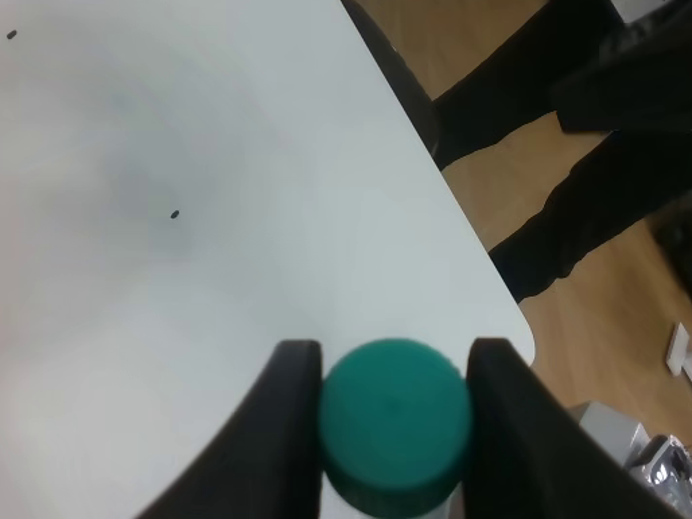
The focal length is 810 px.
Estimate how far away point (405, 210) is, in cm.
64.4
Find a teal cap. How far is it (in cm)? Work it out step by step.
Location: (395, 405)
Opposite edges: (319, 429), (470, 429)
Apparent span = 470 − 319 = 151 px
Real span ≈ 1.9 cm
Distance = focal length × real span / apparent span = 810 × 1.9 / 151 = 10.2 cm
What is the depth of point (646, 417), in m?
2.535
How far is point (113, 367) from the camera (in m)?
0.384
